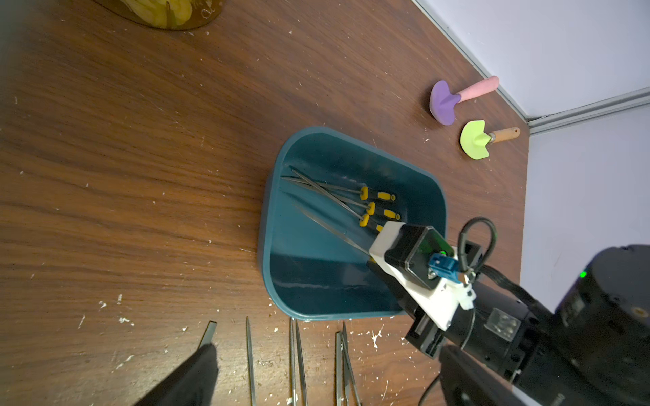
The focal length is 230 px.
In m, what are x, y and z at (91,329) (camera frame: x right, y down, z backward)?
(-0.184, 0.081, -0.179)

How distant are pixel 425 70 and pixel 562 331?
0.423 meters

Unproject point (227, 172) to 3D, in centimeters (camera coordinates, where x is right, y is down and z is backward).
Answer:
(-10.0, -4.4, -23.2)

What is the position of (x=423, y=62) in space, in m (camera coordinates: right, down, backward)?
(0.177, -0.265, -0.411)

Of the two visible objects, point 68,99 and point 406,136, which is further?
point 406,136

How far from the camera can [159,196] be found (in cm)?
20.3

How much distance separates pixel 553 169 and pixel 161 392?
0.889m

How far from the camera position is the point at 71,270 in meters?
0.174

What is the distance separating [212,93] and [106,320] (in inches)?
8.18

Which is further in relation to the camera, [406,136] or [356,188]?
[406,136]

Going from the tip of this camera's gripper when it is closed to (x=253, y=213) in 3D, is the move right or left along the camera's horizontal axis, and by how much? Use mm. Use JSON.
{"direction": "left", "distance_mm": 77}

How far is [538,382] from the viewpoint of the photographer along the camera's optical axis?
0.150 m

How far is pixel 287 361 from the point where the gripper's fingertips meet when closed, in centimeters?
20.3

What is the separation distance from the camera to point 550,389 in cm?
14.4

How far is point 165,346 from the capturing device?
0.204 meters

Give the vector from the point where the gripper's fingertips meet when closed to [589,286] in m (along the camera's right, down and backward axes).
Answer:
(0.139, -0.018, -0.024)

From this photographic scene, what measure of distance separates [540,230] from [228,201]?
78.6cm

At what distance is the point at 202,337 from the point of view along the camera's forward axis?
0.219m

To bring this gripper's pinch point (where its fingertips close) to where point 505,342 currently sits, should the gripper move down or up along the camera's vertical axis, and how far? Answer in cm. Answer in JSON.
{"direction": "down", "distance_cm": 3.4}

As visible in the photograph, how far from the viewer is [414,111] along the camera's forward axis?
1.292 feet

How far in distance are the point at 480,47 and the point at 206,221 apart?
608mm

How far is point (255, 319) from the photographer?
0.246 m

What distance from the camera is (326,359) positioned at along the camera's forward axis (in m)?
0.291

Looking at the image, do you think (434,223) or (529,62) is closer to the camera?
(434,223)

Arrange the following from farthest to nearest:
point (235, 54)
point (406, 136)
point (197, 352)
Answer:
point (406, 136) → point (235, 54) → point (197, 352)

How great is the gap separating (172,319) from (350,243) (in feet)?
0.683

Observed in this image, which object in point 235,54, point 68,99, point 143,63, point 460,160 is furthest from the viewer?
point 460,160
